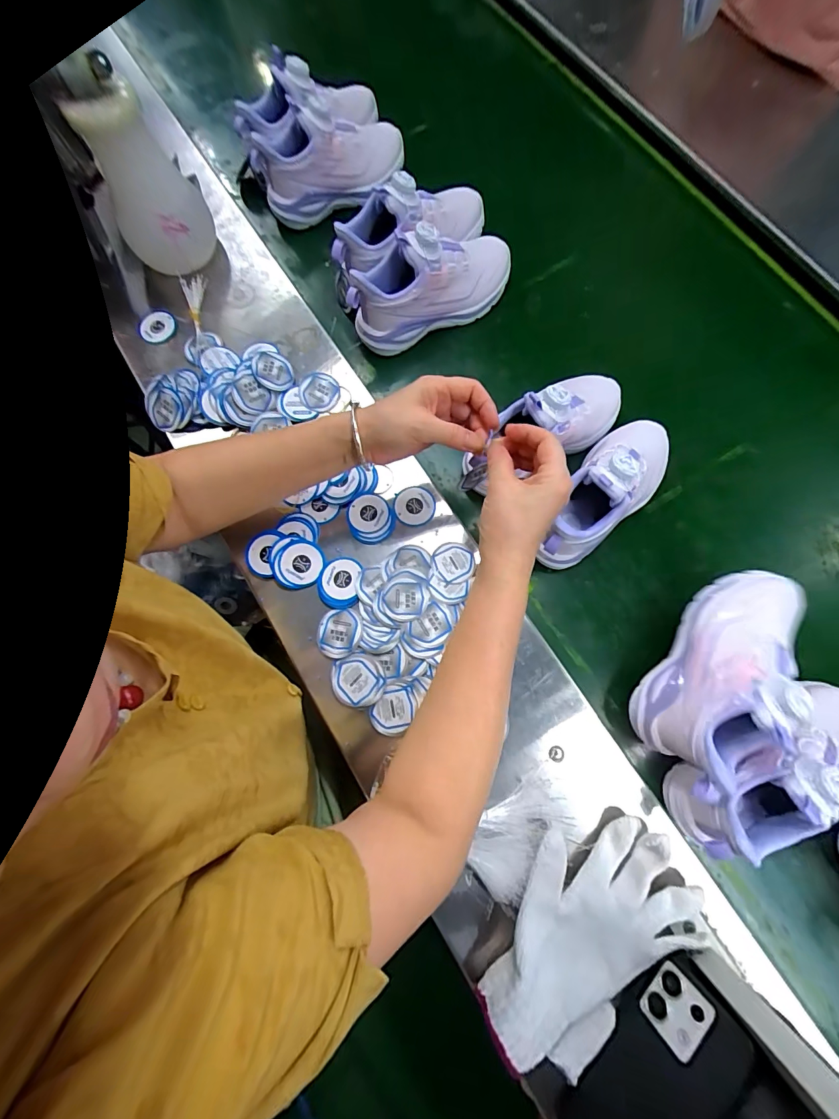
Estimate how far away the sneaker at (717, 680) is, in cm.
39.2
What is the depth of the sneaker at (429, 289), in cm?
50.8
